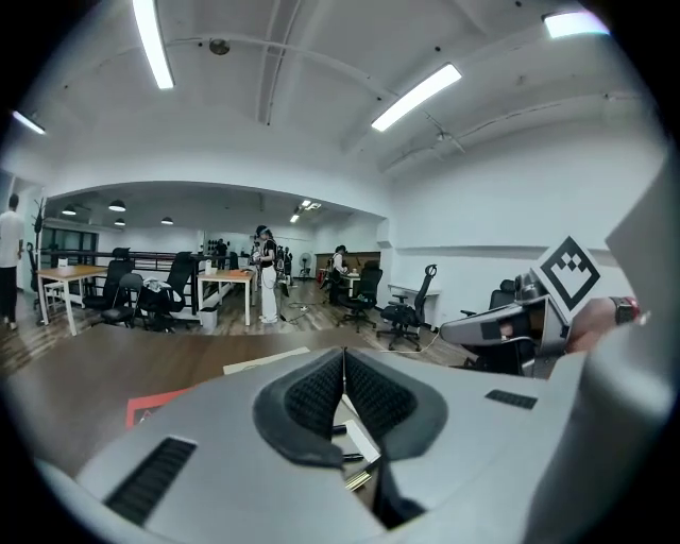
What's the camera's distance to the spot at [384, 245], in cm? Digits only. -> 325.3
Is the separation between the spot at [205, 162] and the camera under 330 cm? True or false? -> True
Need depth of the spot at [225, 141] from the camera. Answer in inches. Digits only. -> 66.6
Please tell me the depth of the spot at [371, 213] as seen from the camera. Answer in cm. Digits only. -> 286.3
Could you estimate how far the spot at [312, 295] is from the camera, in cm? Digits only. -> 429.7
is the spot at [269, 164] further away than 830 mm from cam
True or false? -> True
